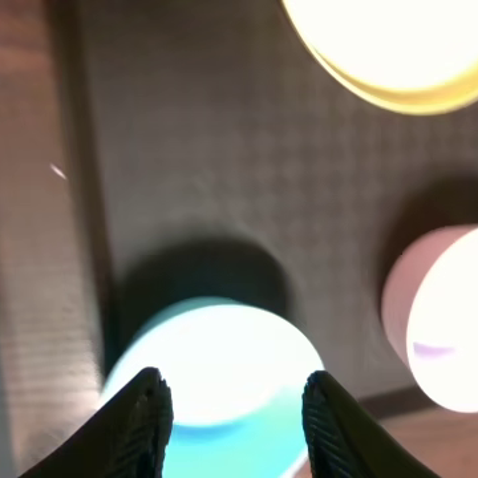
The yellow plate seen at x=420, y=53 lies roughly 248 mm from the fingertips.
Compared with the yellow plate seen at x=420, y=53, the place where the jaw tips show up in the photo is lower.
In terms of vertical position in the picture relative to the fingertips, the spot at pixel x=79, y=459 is further down.
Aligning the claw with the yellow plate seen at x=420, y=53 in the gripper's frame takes 112 mm right and 59 mm up.
